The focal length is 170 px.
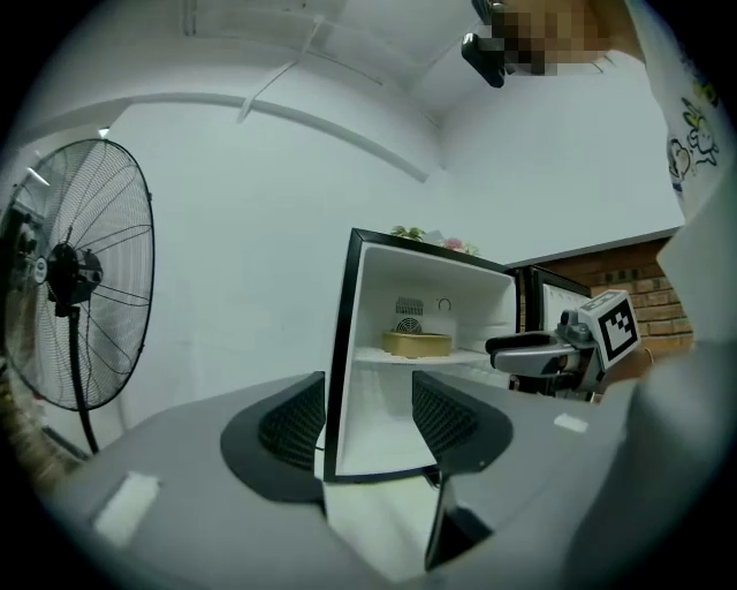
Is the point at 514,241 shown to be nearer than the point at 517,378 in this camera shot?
No

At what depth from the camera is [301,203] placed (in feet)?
2.321

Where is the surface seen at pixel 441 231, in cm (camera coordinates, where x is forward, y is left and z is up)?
(105.8, -46.6, 39.7)

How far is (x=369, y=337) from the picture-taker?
0.469 m

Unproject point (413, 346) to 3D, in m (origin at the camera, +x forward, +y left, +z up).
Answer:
(0.340, -0.089, -0.112)

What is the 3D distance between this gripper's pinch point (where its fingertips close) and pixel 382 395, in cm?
42.6

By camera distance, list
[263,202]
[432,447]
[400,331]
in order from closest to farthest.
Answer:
[432,447] → [400,331] → [263,202]

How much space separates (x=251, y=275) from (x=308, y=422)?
680mm

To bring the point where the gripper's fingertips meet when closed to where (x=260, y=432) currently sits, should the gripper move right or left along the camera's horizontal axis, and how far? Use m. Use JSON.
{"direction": "left", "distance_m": 0.044}

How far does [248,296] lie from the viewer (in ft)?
1.901

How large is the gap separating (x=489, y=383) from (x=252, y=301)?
31.73 inches

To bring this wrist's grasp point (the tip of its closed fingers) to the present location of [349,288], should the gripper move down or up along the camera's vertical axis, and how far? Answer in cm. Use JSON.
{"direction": "up", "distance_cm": 5.8}

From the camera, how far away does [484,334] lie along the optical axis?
41.4cm

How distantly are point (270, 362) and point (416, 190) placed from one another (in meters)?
1.281

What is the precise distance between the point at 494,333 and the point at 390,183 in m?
0.993

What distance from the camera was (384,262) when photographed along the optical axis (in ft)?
1.141

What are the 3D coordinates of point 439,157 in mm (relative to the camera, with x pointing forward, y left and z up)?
(1206, -586, 1144)

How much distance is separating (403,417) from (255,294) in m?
0.662

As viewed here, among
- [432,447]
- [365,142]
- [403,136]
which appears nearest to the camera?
[432,447]

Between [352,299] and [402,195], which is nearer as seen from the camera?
[352,299]

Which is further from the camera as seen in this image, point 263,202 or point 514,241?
point 514,241

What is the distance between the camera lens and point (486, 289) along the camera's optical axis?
41.8cm

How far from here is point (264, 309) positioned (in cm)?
60.4

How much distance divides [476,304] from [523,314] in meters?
0.143

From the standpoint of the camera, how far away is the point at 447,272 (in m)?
0.367

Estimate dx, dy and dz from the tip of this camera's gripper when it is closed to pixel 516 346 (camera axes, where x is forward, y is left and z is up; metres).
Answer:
(0.099, -0.210, -0.029)

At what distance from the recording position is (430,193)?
1.088 m
